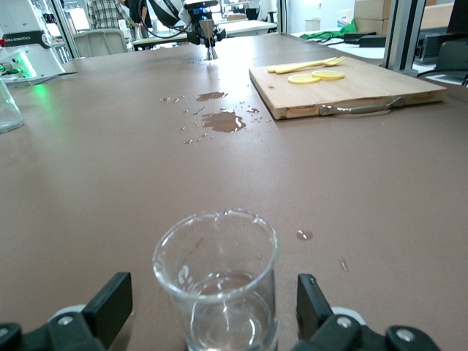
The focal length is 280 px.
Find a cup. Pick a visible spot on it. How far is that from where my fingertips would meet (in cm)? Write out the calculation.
Where the fingertips would meet: pixel (217, 279), depth ≈ 16.4 cm
Cup: pixel (215, 259), depth ≈ 18.2 cm
Forward = object depth − fingertip depth = 18.2 − 16.4 = 1.8 cm
Right of the fingertips ≈ -0.2 cm
Down from the fingertips ≈ -0.7 cm
Straight-line distance = √(forward² + right² + down²) = √(1.8² + (-0.2)² + (-0.7)²) = 1.9 cm
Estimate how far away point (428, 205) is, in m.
0.205
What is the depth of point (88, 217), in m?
0.237
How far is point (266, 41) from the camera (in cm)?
131.0
